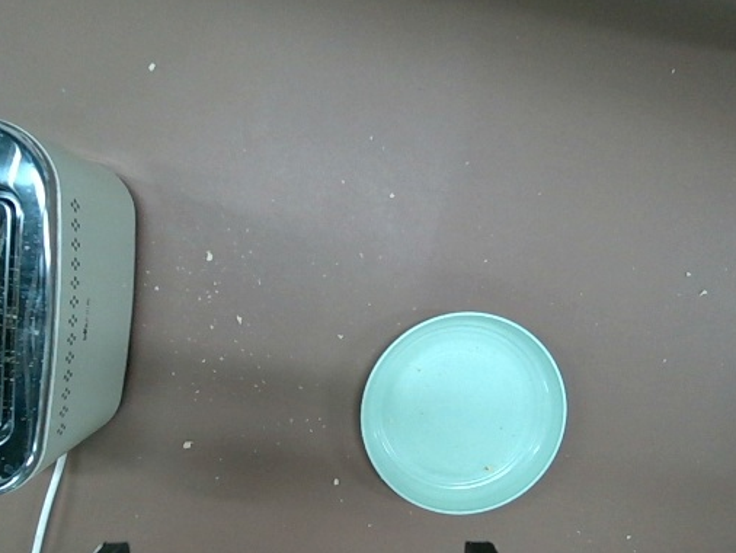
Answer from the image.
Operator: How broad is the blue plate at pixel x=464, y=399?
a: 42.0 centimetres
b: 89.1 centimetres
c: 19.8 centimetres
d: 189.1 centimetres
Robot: c
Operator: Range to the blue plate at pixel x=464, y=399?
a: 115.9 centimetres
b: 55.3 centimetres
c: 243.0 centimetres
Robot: b
